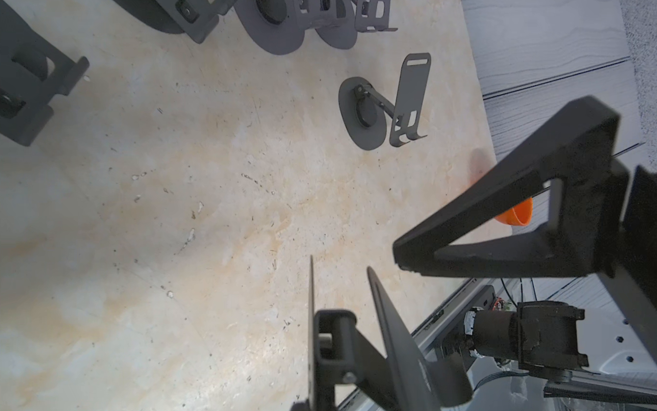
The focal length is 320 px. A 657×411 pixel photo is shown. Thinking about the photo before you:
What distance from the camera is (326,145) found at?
1.138 ft

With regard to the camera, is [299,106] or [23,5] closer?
[23,5]

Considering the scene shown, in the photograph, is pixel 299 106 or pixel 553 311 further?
pixel 553 311

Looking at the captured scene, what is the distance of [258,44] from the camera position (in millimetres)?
304

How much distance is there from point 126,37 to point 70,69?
0.054 metres

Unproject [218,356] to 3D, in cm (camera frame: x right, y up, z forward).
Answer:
(-8.3, -10.7, 23.1)

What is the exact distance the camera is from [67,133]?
0.619ft

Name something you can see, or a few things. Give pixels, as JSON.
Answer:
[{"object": "hinge", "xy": [334, 338]}]

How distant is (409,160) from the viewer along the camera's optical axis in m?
0.456

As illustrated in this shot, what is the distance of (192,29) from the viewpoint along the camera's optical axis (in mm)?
241

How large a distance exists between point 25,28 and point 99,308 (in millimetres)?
154

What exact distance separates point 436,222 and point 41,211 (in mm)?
212

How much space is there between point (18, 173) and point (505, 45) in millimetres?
757

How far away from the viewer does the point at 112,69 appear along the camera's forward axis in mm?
213

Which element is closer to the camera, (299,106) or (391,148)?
(299,106)

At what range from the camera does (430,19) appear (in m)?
0.564

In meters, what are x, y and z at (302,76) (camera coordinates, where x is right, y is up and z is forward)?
(-0.027, 0.122, 0.338)

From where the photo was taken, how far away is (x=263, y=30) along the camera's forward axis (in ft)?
1.019
